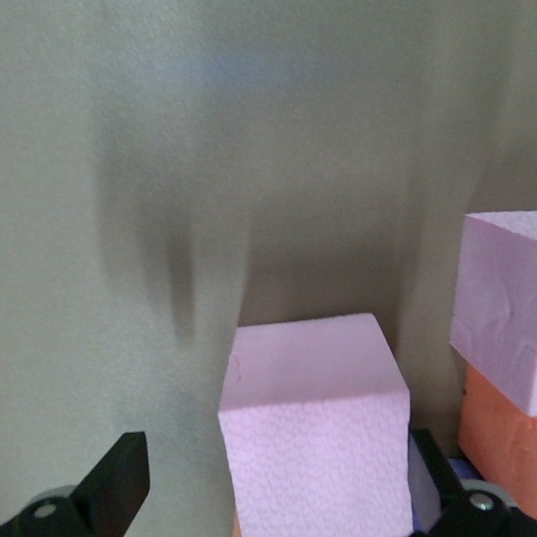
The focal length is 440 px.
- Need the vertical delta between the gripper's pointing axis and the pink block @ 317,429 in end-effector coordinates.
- Moving 1.5 cm up aligns it.
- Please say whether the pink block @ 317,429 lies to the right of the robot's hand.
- Yes.
